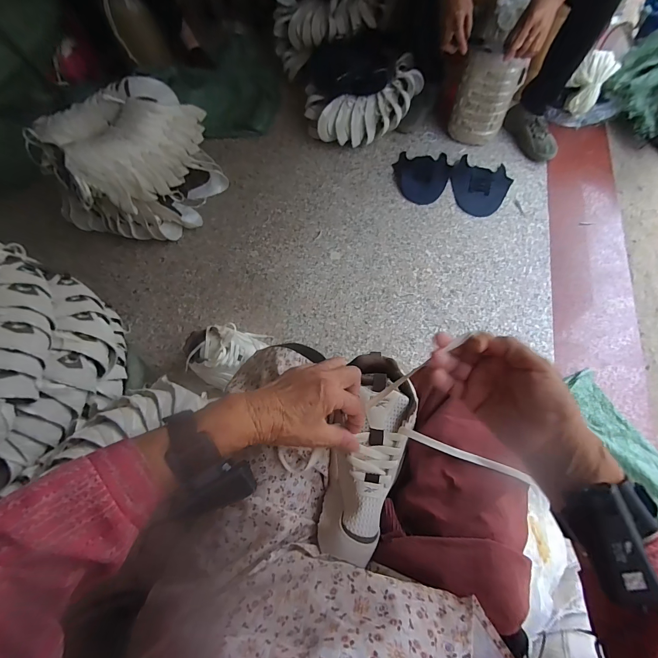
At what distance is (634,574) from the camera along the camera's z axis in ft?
0.70

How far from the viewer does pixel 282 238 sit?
107.7 centimetres

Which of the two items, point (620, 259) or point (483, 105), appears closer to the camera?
point (620, 259)

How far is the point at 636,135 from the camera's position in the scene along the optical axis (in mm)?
1305

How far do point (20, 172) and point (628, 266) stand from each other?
2000mm

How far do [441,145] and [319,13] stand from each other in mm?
744

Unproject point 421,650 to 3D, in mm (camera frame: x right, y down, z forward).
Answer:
(61, 212, 219)

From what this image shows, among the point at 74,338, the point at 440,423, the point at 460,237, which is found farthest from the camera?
the point at 460,237

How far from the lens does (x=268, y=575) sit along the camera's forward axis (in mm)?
297

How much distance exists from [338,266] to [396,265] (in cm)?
17.9

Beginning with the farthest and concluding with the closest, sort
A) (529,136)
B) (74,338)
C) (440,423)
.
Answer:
(529,136)
(74,338)
(440,423)

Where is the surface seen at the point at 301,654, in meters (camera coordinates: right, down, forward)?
(-0.017, 0.201, 0.204)

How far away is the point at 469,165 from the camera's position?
3.948 ft

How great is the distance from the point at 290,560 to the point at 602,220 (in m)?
1.37

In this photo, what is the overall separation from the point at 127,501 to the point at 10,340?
0.53 metres

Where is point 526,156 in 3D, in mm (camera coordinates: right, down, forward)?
(730, -639, 1227)

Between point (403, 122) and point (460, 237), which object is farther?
point (403, 122)

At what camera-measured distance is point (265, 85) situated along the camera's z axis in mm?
1440

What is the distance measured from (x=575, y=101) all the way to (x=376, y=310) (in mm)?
1171

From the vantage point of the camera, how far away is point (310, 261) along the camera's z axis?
103.1 cm

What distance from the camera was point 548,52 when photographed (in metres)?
1.09

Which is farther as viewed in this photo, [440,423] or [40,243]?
[40,243]

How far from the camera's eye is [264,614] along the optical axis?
25.1cm
